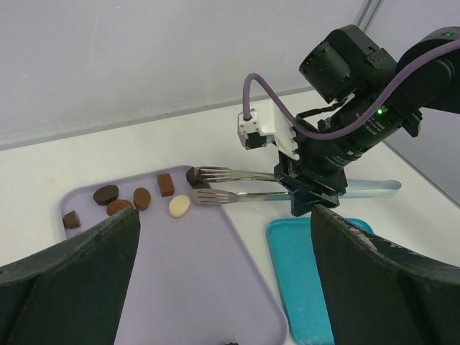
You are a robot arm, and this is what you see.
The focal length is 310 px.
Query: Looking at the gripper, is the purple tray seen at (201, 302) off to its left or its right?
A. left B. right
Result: A
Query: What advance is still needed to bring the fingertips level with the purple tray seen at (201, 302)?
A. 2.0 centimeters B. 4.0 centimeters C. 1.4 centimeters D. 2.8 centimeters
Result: B
